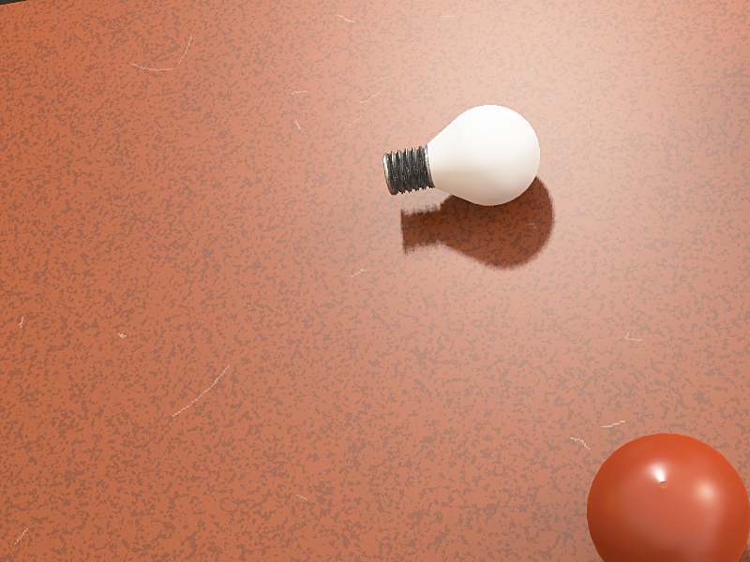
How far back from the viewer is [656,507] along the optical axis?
1.013 feet

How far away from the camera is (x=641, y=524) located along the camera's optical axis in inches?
12.19

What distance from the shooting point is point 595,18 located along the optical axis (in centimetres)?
43.5

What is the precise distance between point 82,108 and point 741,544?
10.92 inches

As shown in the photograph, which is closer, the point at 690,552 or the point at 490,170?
the point at 690,552

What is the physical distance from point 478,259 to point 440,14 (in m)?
0.101

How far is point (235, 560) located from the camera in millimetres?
370

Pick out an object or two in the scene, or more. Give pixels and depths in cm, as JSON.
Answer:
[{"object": "bulb", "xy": [471, 158], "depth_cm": 38.6}]

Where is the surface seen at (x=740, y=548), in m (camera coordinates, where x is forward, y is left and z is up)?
(0.315, -0.088, -0.064)

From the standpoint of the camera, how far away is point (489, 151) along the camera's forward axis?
1.261 ft

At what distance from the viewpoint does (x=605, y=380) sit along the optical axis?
37.0cm

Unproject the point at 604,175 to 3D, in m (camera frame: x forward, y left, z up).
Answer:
(0.404, -0.070, 0.032)

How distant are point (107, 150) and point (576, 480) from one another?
205 millimetres

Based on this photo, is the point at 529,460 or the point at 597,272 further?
the point at 597,272

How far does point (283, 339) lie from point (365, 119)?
0.274 ft

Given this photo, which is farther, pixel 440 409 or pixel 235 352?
pixel 235 352

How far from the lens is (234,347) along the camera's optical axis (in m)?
0.405

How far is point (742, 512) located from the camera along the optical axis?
31.4 centimetres
